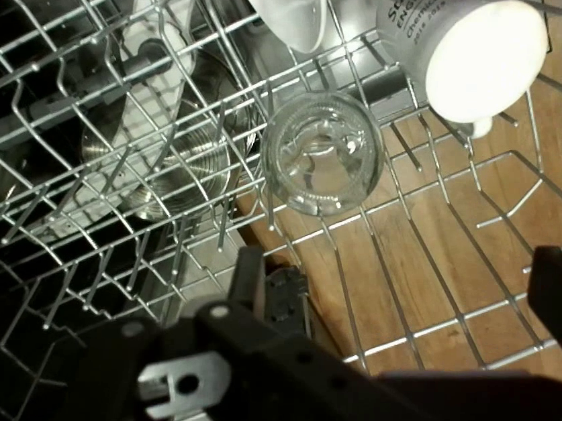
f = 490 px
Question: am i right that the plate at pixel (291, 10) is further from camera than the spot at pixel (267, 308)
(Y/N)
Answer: N.

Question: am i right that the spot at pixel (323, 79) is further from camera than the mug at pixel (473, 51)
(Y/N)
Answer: Y.

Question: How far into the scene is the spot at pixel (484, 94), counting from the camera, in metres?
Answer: 0.315 m.

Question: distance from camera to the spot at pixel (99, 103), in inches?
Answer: 16.6 in.

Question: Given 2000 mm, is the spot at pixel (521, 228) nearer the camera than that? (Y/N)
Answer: Y.

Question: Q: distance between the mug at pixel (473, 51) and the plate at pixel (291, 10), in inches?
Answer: 4.4 in.

